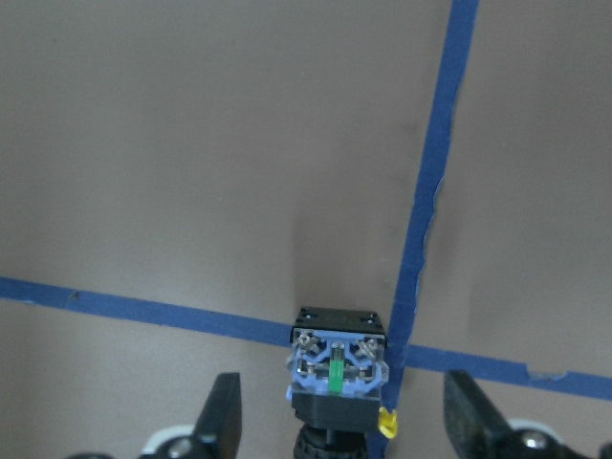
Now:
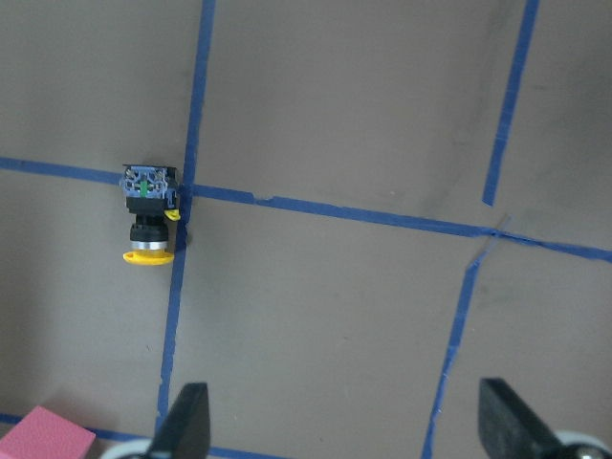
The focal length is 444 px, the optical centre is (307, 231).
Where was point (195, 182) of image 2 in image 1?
[413, 340]
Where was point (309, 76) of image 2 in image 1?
out of view
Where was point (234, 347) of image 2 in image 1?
out of view
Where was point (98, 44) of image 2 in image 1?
[238, 73]
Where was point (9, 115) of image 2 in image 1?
[55, 205]
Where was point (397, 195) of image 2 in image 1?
out of view
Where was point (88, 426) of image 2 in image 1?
out of view
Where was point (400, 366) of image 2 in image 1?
out of view
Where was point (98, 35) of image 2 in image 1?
[237, 56]
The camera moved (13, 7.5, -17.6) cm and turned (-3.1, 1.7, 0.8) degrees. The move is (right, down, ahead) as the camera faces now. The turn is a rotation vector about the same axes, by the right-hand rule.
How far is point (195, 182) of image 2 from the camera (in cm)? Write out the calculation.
In image 1: (413, 340)
Lens distortion: small
Without the rotation = (413, 340) rotated by (3.1, -1.7, -0.8) degrees = (399, 313)
Disparity in x = 399 − 195 = 204 px
Pixels from centre = 399 − 307 = 92 px
Depth = (focal length × move right − pixels from centre × move ahead) ÷ disparity = (444 × 13 − 92 × (-17.6)) ÷ 204 = (5772 − (-1619.2)) ÷ 204 = 7391.2 ÷ 204 = 36.2 cm
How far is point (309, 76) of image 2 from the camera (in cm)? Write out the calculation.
In image 1: out of view, so can't triangulate
Estimated depth ≈ 34.7 cm
